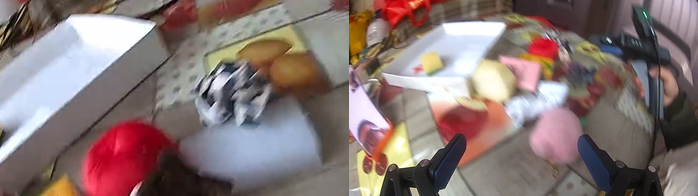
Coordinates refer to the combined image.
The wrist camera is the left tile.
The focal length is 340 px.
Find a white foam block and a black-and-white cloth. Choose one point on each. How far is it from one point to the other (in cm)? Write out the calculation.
White foam block: pixel (255, 150), depth ≈ 20.4 cm
Black-and-white cloth: pixel (233, 95), depth ≈ 21.7 cm
Gap across the image ≈ 3.6 cm
Depth gap = 21.7 - 20.4 = 1.3 cm
Straight-line distance = √(gap across the image² + depth gap²) = √(3.6² + 1.3²) = 3.8 cm
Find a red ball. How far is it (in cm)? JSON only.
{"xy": [125, 167], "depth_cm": 19.1}
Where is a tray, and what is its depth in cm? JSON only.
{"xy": [89, 62], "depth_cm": 44.0}
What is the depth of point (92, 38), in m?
0.493
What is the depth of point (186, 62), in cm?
35.6
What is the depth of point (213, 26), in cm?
39.1
